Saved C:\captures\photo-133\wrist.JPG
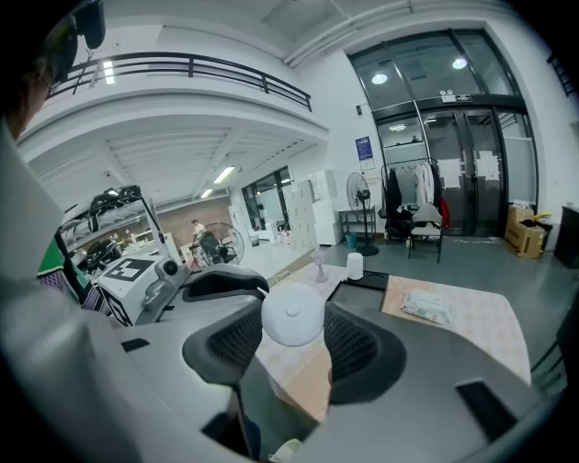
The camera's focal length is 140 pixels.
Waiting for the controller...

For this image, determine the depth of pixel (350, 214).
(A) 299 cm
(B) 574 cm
A
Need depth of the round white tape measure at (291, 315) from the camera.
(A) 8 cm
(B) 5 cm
A
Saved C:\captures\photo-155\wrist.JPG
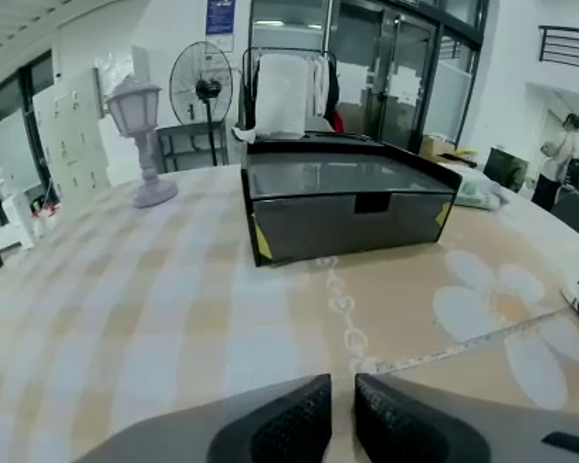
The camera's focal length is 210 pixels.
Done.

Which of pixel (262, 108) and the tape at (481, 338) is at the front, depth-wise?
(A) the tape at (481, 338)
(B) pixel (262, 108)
A
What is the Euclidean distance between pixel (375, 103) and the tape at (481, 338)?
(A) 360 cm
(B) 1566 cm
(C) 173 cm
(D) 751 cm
A
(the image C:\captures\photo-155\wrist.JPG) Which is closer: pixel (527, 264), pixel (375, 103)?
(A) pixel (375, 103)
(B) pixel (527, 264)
B
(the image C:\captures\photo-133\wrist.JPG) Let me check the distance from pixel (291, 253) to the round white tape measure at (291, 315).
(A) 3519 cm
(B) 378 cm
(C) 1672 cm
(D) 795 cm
B
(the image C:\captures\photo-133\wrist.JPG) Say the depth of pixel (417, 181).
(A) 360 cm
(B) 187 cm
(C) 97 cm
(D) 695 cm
B
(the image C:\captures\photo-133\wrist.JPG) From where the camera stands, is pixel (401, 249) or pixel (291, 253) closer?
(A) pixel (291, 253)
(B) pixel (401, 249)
B
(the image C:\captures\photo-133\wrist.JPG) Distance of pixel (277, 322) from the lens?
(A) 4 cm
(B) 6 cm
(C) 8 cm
C
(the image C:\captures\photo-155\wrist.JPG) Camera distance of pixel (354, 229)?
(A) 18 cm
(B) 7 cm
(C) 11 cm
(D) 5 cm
A
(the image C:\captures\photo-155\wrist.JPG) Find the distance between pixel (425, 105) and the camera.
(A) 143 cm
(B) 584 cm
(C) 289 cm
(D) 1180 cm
C
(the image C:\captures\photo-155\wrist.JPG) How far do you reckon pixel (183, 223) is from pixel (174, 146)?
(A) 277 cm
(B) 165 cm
A
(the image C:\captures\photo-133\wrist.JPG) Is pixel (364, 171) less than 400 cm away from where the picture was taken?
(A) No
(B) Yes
B
